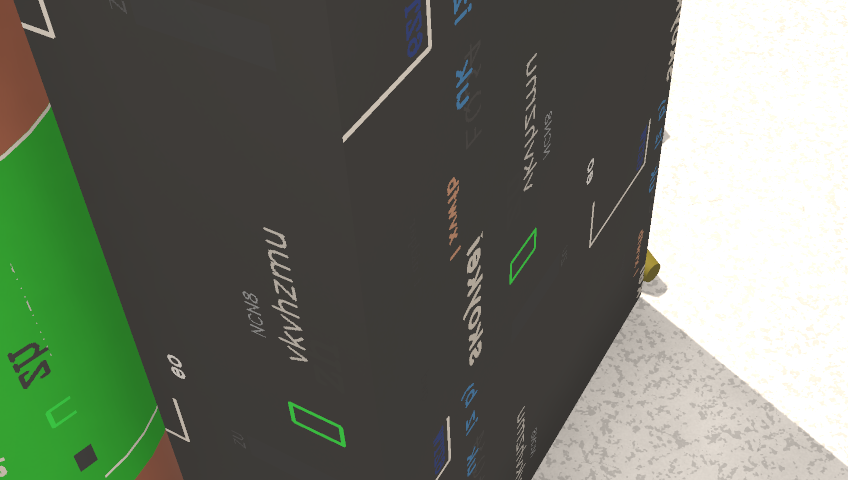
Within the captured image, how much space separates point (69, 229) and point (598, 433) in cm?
18.1

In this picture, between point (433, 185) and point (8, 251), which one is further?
point (8, 251)

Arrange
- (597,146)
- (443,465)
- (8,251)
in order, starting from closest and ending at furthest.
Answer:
(8,251)
(443,465)
(597,146)

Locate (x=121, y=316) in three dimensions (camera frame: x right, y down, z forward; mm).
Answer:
(-74, 19, 276)

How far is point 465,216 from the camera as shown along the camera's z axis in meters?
0.219

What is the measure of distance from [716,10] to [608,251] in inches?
8.85

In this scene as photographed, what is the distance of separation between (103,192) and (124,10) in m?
0.050

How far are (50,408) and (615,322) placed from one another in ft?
0.608

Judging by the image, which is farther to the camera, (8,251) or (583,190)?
(583,190)

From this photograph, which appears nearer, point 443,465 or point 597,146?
point 443,465

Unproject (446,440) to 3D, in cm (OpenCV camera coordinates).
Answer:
(0.5, 4.6, 25.6)

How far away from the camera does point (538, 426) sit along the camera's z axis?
1.073 ft

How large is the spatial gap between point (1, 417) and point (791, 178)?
0.301 meters

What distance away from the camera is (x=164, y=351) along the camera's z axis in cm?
24.4

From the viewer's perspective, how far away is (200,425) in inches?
10.24

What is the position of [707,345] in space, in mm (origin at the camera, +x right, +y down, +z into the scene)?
(95, 35, 376)

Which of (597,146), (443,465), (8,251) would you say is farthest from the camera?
(597,146)

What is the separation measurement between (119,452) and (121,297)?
0.070 meters

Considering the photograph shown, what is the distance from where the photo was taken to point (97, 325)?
0.266 metres

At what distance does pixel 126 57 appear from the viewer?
0.590 feet

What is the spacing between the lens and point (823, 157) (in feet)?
1.439

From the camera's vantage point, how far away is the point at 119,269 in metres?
0.230

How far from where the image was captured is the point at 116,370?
0.915ft
